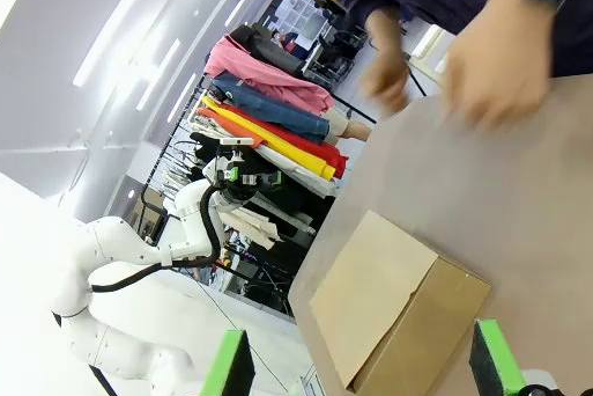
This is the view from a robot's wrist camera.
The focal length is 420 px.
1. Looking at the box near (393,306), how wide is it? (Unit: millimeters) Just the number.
178
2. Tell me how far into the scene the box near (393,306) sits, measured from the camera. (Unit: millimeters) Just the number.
450
